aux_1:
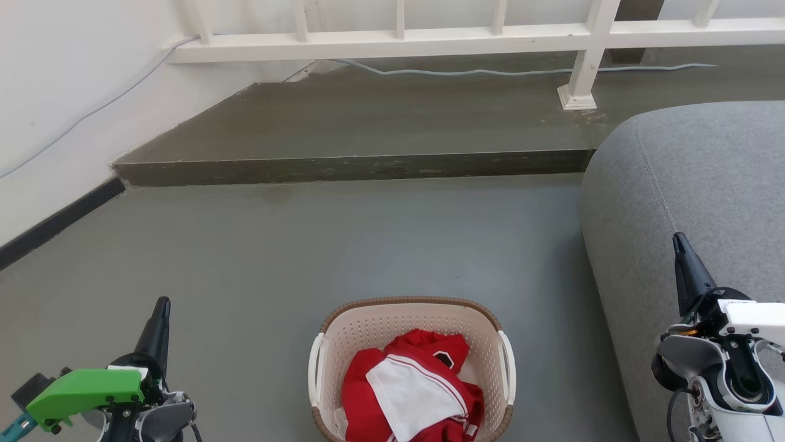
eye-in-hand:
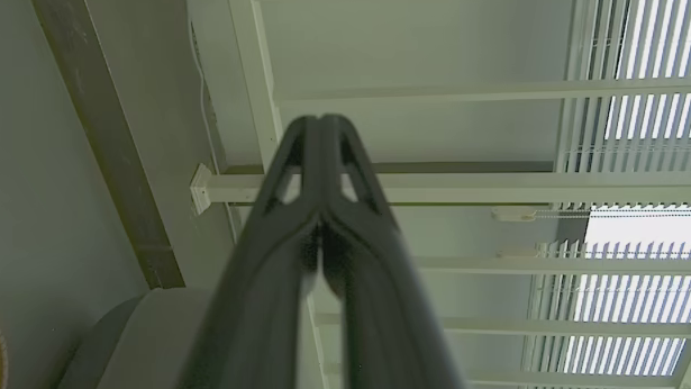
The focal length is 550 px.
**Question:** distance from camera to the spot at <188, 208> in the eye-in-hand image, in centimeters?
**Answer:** 100.0 centimetres

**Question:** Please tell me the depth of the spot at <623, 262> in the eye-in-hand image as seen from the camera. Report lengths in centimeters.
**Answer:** 114.7 centimetres

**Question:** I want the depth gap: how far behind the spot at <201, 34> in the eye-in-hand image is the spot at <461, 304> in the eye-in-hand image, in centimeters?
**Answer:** 27.3 centimetres

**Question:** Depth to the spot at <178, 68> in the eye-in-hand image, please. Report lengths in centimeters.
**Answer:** 93.5 centimetres

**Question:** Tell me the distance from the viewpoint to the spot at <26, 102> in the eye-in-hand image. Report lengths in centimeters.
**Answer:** 65.0 centimetres

